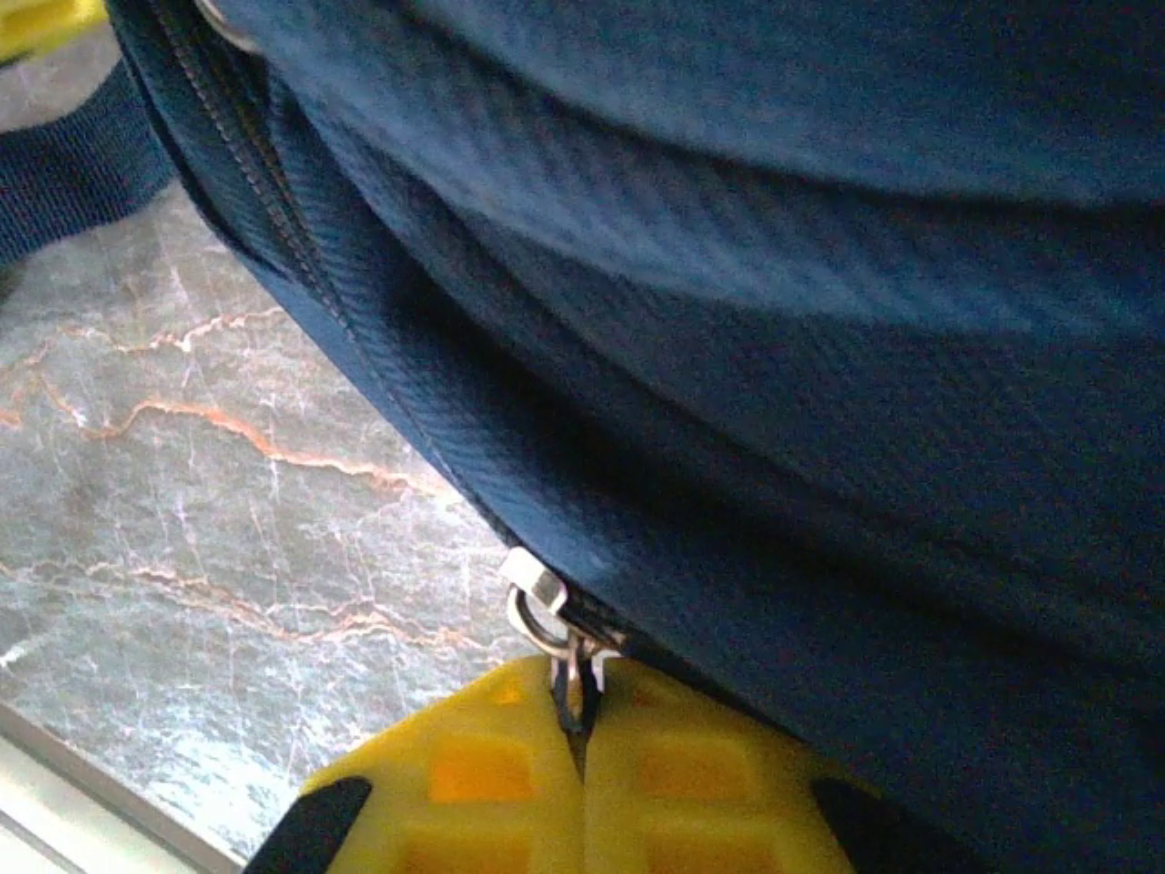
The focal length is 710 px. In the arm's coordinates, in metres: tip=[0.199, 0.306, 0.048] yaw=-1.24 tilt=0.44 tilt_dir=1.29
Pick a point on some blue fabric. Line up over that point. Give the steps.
Blue fabric: at (616, 399)
Where the gripper would land: (661, 595)
Offset right in the picture ≈ 0.001 m
Offset up in the picture ≈ 0.040 m
Picture right, in the arm's axes = (cos(yaw), sin(yaw)) = (cos(-1.24), sin(-1.24)) = (0.325, -0.946)
Picture up, in the arm's axes = (-sin(yaw), cos(yaw)) = (0.946, 0.325)
Move = offset right × picture right + offset up × picture up = 0.001 × (0.325, -0.946) + 0.040 × (0.946, 0.325) = (0.038, 0.012) m
Target = tip + move = (0.199, 0.306) + (0.038, 0.012) = (0.237, 0.318) m
Length of the move = √(0.038² + 0.012²) = 0.040 m
Already lined up (within 0.02 m)? 0.040 ≥ 0.02, so no
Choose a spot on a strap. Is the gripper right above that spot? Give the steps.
Strap: at (79, 172)
Where the gripper would land: (661, 595)
Offset right in the picture ≈ -0.119 m
Offset up in the picture ≈ 0.076 m
Picture right, in the arm's axes = (cos(yaw), sin(yaw)) = (cos(-1.24), sin(-1.24)) = (0.325, -0.946)
Picture up, in the arm's axes = (-sin(yaw), cos(yaw)) = (0.946, 0.325)
Move = offset right × picture right + offset up × picture up = -0.119 × (0.325, -0.946) + 0.076 × (0.946, 0.325) = (0.033, 0.137) m
Target = tip + move = (0.199, 0.306) + (0.033, 0.137) = (0.232, 0.443) m
Length of the move = √(0.033² + 0.137²) = 0.141 m
Lined up (within 0.02 m)? 0.141 ≥ 0.02, so no
